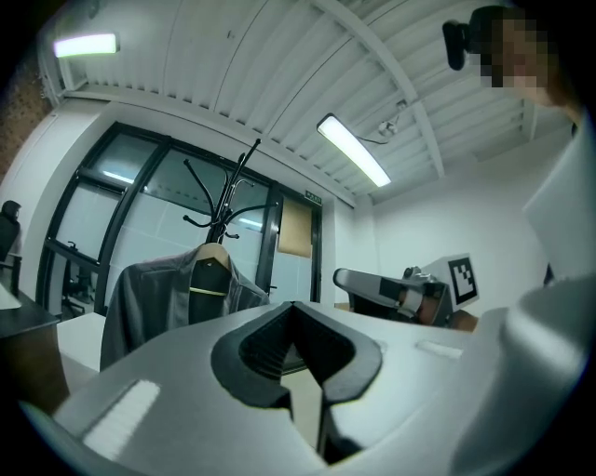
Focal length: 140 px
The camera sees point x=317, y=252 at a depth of 2.2 m.
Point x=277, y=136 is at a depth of 1.6 m.
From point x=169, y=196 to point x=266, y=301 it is 1.7 m.
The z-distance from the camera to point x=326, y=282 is 2.0 m.
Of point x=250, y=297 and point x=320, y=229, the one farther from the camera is point x=320, y=229.
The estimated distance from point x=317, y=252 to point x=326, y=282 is 0.5 m.
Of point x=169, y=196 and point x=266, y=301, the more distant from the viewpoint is point x=169, y=196.
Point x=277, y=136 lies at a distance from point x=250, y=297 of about 1.9 m.
